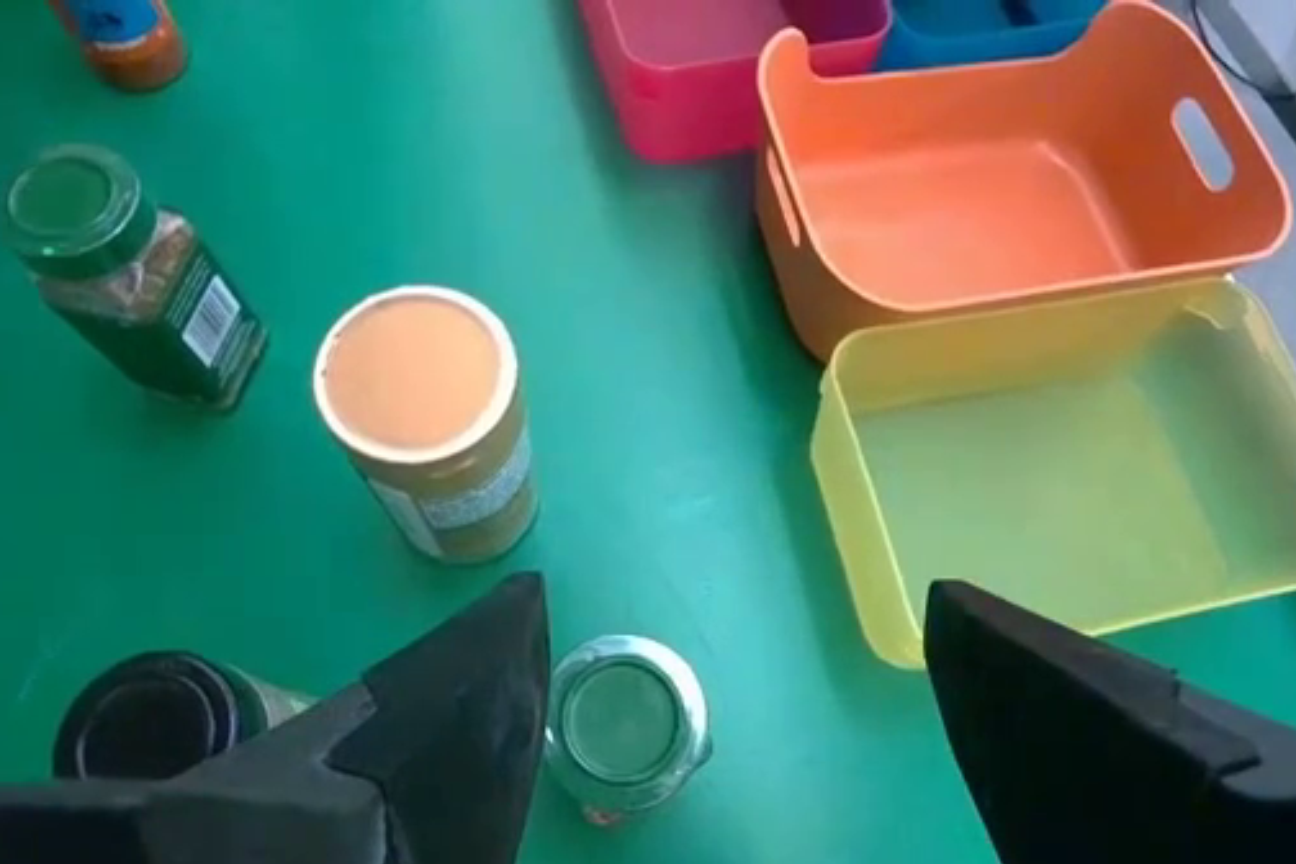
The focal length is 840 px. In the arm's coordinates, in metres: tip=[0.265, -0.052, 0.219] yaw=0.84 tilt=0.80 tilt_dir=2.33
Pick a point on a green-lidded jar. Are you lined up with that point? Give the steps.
Green-lidded jar: pixel (631, 744)
Where the gripper would land if it went straight down: (670, 733)
Offset right in the picture ≈ -0.010 m
Offset up in the picture ≈ -0.002 m
Picture right, in the arm's axes = (cos(yaw), sin(yaw)) = (cos(0.84), sin(0.84)) = (0.667, 0.745)
Picture up, in the arm's axes = (-sin(yaw), cos(yaw)) = (-0.745, 0.667)
Move = offset right · picture right + offset up · picture up = -0.010 · (0.667, 0.745) + (-0.002) · (-0.745, 0.667) = (-0.005, -0.009) m
Goal = tip + move = (0.265, -0.052) + (-0.005, -0.009) = (0.260, -0.061) m
Length of the move = √((-0.005)² + (-0.009)²) = 0.010 m
Lined up (within 0.02 m)? 0.010 < 0.02, so yes
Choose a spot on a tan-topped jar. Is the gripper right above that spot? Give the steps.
Tan-topped jar: pixel (417, 399)
Where the gripper would land if it went straight down: (670, 733)
Offset right in the picture ≈ -0.072 m
Offset up in the picture ≈ 0.090 m
Picture right, in the arm's axes = (cos(yaw), sin(yaw)) = (cos(0.84), sin(0.84)) = (0.667, 0.745)
Picture up, in the arm's axes = (-sin(yaw), cos(yaw)) = (-0.745, 0.667)
Move = offset right · picture right + offset up · picture up = -0.072 · (0.667, 0.745) + 0.090 · (-0.745, 0.667) = (-0.115, 0.006) m
Goal = tip + move = (0.265, -0.052) + (-0.115, 0.006) = (0.150, -0.046) m
Length of the move = √((-0.115)² + 0.006²) = 0.115 m
Lined up (within 0.02 m)? 0.115 ≥ 0.02, so no
